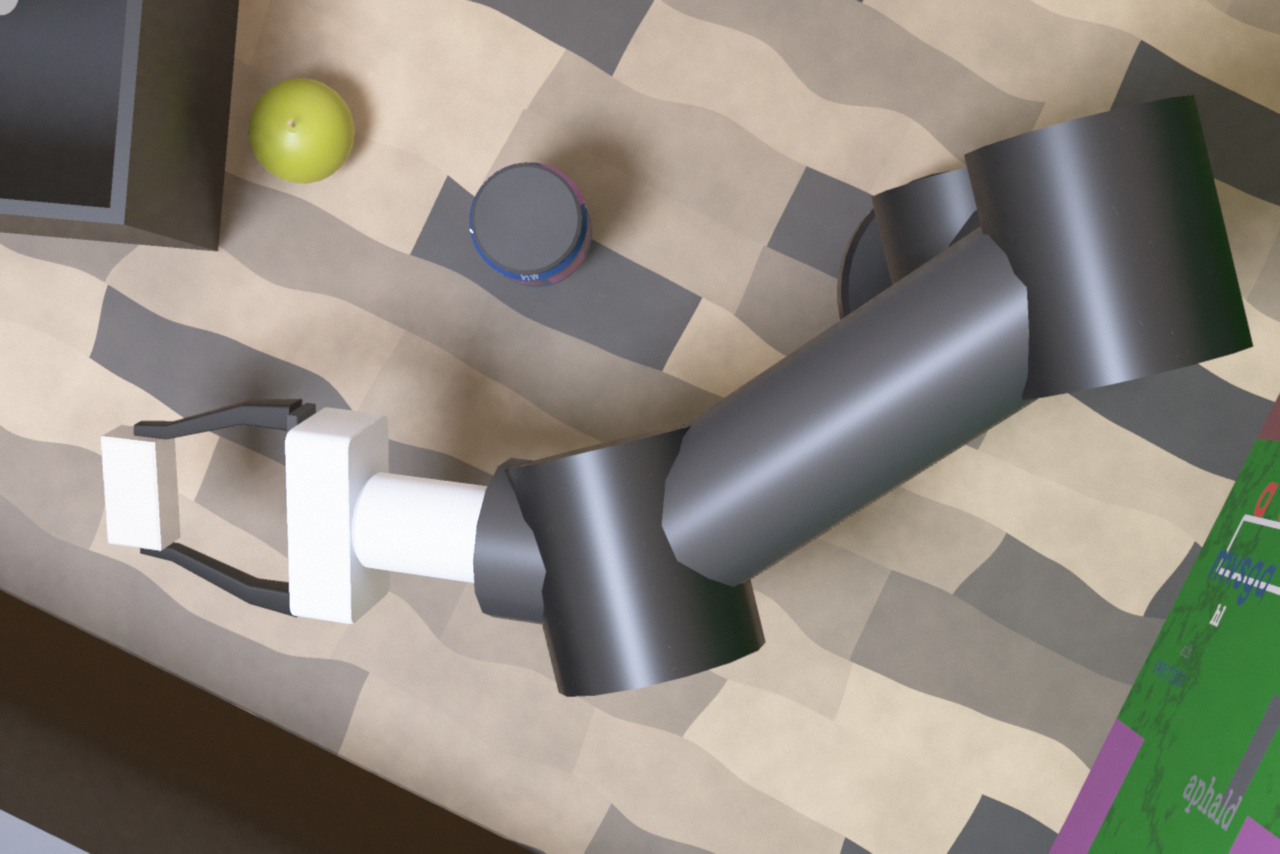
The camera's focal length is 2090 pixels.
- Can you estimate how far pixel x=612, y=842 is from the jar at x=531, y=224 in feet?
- 1.2 ft or so.
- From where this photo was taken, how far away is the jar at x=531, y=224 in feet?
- 3.7 ft, roughly.
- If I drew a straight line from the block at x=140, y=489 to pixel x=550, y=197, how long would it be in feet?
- About 0.9 ft apart.
